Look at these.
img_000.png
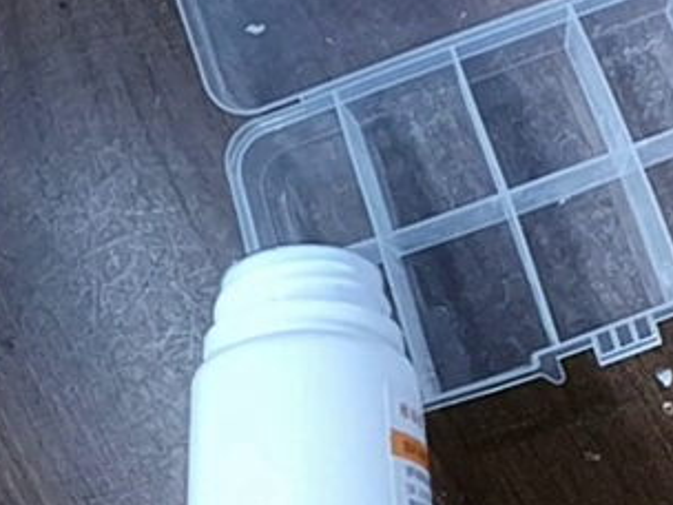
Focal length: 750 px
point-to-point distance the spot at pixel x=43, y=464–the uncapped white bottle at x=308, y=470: 11 cm.
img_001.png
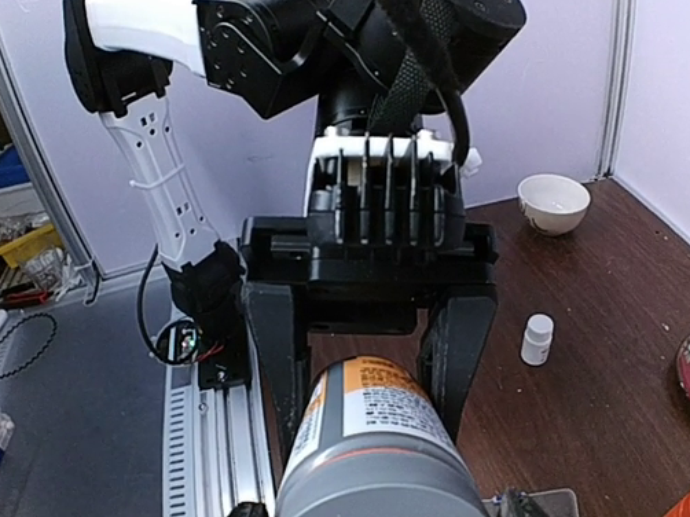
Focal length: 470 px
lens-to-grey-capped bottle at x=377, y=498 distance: 8 cm.
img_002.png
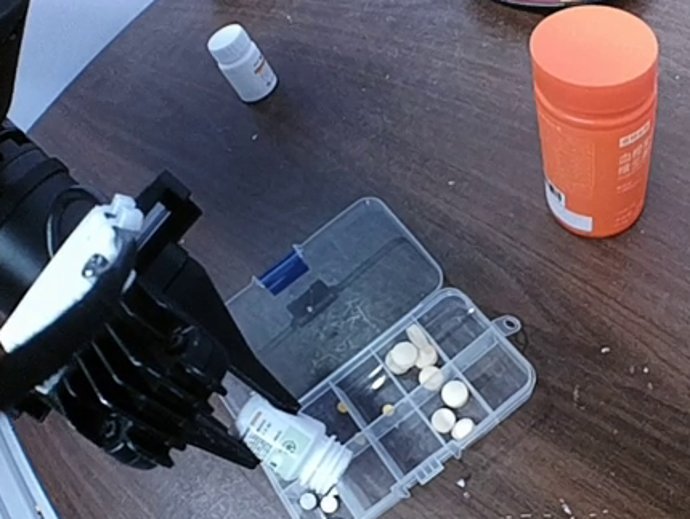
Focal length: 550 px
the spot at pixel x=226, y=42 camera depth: 37 cm.
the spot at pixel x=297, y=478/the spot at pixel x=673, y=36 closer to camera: The spot at pixel x=297, y=478.
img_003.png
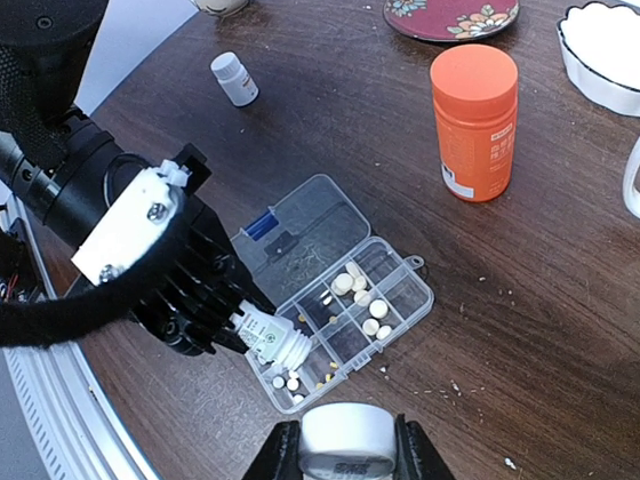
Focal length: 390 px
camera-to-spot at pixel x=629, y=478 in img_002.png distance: 20 cm.
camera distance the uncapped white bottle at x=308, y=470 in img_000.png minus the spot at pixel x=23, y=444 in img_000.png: -9 cm.
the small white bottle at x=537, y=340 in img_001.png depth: 49 cm.
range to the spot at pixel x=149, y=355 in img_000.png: 17 cm.
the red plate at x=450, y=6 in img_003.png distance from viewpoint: 38 cm.
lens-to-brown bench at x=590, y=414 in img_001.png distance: 45 cm.
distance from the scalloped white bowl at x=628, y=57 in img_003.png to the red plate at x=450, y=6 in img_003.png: 21 cm.
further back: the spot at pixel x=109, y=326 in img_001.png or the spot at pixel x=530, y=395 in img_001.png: The spot at pixel x=109, y=326 in img_001.png.
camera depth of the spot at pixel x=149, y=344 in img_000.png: 17 cm.
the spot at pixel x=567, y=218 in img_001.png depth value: 64 cm.
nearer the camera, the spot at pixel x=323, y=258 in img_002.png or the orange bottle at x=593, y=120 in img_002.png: The orange bottle at x=593, y=120 in img_002.png.
